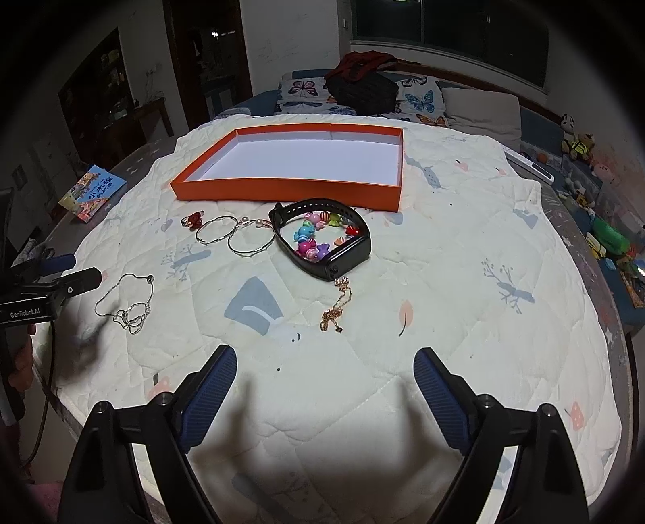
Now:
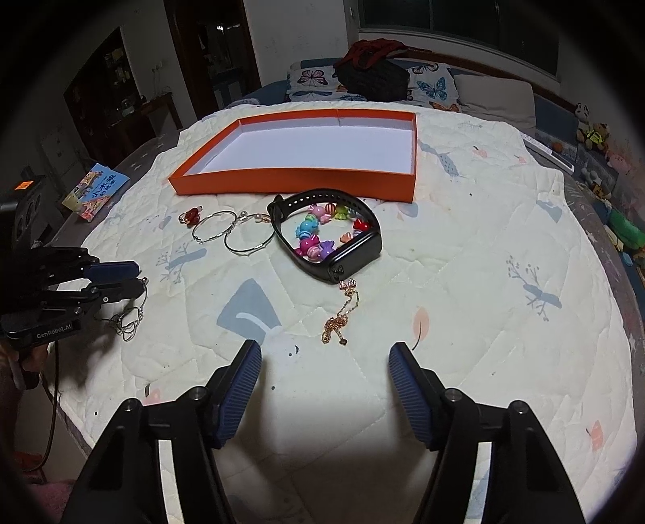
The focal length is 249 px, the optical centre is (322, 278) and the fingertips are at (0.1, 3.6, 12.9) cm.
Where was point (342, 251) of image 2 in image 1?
[336, 253]
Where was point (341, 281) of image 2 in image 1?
[336, 278]
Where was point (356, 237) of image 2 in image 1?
[349, 241]
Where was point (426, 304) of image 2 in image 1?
[410, 298]
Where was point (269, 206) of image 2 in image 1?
[270, 212]
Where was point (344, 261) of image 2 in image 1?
[338, 261]
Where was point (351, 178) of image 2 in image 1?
[343, 189]
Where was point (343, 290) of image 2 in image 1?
[337, 286]
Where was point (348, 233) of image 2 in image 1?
[341, 237]
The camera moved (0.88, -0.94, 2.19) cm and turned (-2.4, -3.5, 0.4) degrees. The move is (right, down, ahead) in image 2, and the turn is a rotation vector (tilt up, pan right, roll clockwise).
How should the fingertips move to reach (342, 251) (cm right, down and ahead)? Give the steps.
Same point in image 1: (336, 253)
Lens distortion: small
Corrected for the turn = (336, 253) rotated by (2.4, 3.5, -0.4) degrees = (351, 242)
Disparity in x = 351 - 342 = 9 px, too small to triangulate
Depth by eye ~ 14.6 cm
Right of the camera = (x - centre x) * depth / focal length = (342 - 322) * 14.6 / 249 = 1.2 cm
Down from the camera = (y - centre y) * depth / focal length = (251 - 278) * 14.6 / 249 = -1.6 cm
From the fingertips = (right, down, depth) - fingertips = (1.2, -1.6, 14.6) - (0.1, 3.6, 12.9) = (1.1, -5.2, 1.7) cm
Between the fingers? no
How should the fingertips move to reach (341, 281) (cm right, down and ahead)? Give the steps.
Same point in image 1: (336, 278)
Lens distortion: small
Corrected for the turn = (336, 278) rotated by (2.4, 3.5, -0.4) degrees = (351, 267)
Disparity in y = 267 - 281 = -14 px
Pixels from centre = 267 - 278 = -11 px
Depth = (focal length * move down - pixels from centre * move ahead) / disparity = (249 * (-0.94) - (-11) * 2.19) / (-14) = (-234.06 - (-24.09)) / (-14) = -209.97 / (-14) = 15.0 cm
Right of the camera = (x - centre x) * depth / focal length = (341 - 322) * 15.0 / 249 = 1.1 cm
Down from the camera = (y - centre y) * depth / focal length = (281 - 278) * 15.0 / 249 = 0.2 cm
From the fingertips = (right, down, depth) - fingertips = (1.1, 0.2, 15.0) - (0.1, 3.6, 12.9) = (1.0, -3.4, 2.1) cm
Between the fingers? no
